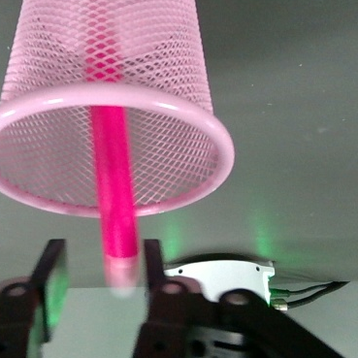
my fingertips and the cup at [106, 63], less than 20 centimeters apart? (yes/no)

Yes.

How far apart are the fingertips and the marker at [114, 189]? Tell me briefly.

The gap between the jaw tips and the marker at [114, 189] is about 6 centimeters.

